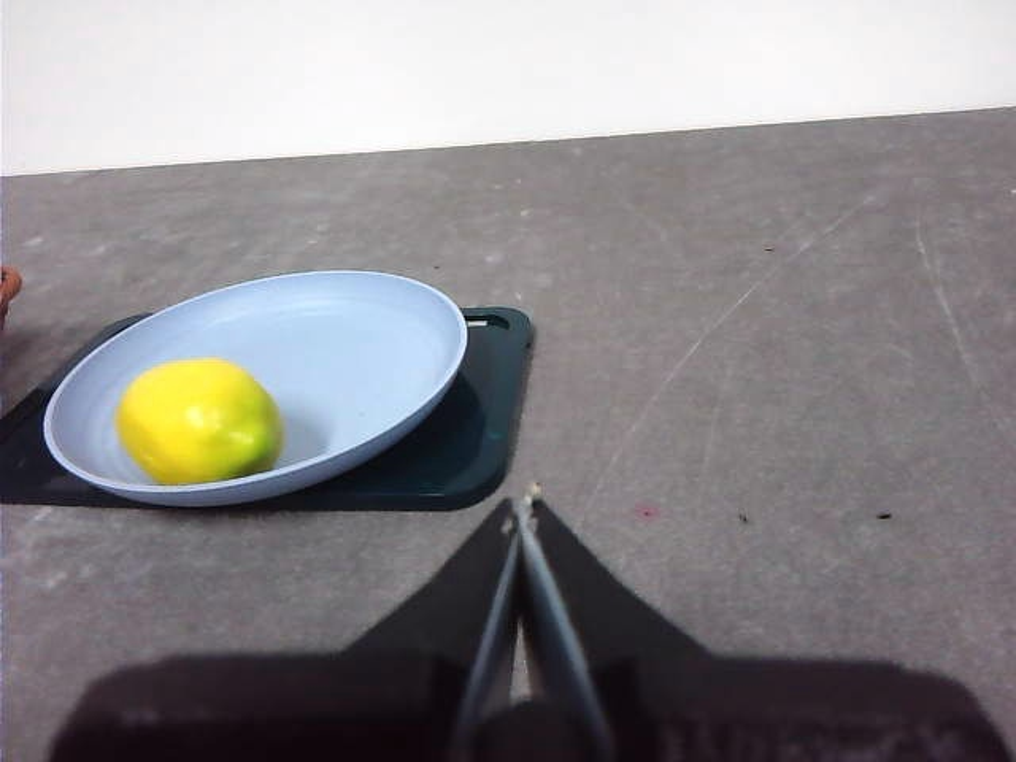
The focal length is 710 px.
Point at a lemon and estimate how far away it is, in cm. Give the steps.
Position in the image: (196, 419)
Endpoints: (191, 359), (204, 481)
Size in pixels = sqrt((204 - 191)^2 + (481 - 359)^2) = 123 px
Real size ≈ 5.2 cm
Distance from the camera = focal length * real size / size in pixels = 710 * 5.2 / 123 = 30.0 cm
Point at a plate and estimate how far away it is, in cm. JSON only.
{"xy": [364, 351], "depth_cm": 38.9}
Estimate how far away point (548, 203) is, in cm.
57.6
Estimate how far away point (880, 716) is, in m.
0.053
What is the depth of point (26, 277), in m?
0.545
